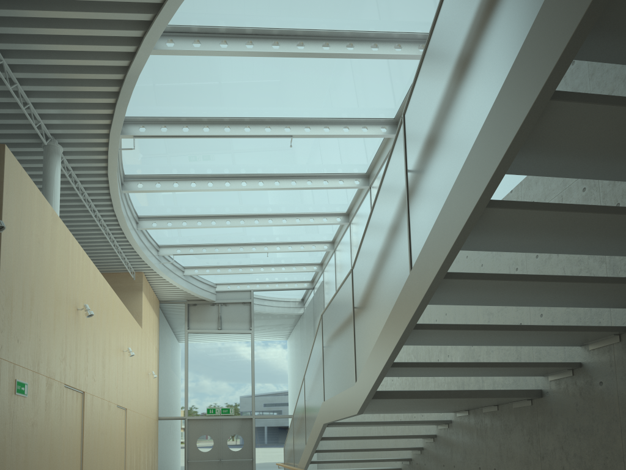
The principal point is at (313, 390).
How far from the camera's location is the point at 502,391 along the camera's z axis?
4298mm

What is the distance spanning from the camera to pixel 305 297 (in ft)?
53.8

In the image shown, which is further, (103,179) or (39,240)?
(103,179)

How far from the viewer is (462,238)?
2346 mm

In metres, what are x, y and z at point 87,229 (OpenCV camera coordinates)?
(-4.35, -3.10, 10.01)

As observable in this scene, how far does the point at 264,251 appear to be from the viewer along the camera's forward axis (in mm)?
12803

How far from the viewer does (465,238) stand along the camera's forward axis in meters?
2.35

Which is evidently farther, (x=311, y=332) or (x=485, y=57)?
(x=311, y=332)

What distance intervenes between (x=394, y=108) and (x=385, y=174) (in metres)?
5.12

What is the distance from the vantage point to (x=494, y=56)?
2.03m

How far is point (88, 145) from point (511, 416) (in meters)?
6.54

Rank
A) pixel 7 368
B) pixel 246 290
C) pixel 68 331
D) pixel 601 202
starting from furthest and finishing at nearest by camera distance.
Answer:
pixel 246 290
pixel 68 331
pixel 7 368
pixel 601 202

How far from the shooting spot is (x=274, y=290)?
1627 centimetres

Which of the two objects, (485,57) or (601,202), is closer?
(485,57)

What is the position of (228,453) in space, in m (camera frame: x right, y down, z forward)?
(-2.51, 1.89, 15.54)

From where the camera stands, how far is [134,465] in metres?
11.4

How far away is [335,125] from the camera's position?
7937mm

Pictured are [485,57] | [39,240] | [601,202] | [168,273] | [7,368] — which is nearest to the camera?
[485,57]

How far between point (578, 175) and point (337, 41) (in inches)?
202

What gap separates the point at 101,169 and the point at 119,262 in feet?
14.4

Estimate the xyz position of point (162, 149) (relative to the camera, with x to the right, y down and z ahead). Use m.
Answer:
(-2.39, -3.83, 8.24)

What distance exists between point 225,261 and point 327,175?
5.12 meters

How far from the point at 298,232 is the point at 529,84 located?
10895 mm
